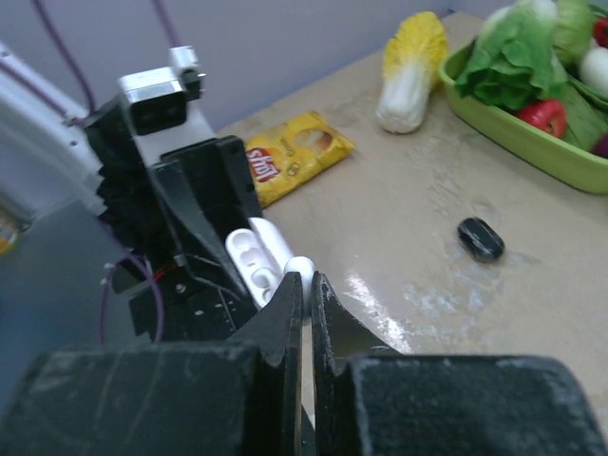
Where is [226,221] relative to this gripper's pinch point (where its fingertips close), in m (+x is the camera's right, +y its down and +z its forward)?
(-0.071, -0.028, 0.169)

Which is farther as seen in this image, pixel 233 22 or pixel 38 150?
pixel 233 22

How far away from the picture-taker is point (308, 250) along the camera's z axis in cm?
54.8

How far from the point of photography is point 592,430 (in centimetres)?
2.9

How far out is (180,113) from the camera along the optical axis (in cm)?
27.6

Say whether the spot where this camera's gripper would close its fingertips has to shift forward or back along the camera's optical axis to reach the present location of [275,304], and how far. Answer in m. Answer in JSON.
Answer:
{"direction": "back", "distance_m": 0.045}

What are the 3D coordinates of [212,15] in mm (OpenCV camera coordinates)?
(-177, -390, 662)

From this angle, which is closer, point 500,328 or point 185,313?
point 500,328

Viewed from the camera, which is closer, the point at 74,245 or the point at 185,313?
the point at 185,313

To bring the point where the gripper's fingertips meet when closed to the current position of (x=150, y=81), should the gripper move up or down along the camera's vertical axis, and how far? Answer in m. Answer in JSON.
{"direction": "up", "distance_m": 0.122}

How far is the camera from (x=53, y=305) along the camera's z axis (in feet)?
1.928

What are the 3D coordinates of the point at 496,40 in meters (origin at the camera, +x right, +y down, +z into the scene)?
(0.235, -0.246, 0.471)

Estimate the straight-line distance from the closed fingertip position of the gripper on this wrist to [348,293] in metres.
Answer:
0.353

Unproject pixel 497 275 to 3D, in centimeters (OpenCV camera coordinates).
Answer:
(23.1, 5.2, 46.1)

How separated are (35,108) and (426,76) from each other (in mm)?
549

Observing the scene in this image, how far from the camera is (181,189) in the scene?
0.900 ft

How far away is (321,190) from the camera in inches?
24.13

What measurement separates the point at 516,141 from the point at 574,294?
227mm

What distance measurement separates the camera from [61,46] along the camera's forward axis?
1.893ft

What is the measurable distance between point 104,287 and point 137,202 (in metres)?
0.249

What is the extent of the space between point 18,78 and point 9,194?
18.19 inches

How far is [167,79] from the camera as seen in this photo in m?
0.257

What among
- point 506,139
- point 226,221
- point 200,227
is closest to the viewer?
point 200,227

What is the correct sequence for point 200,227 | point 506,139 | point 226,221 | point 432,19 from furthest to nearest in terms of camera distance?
point 432,19 → point 506,139 → point 226,221 → point 200,227

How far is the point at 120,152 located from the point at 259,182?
1.021 feet

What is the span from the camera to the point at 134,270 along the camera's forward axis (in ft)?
1.927

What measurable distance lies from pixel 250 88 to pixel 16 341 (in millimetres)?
609
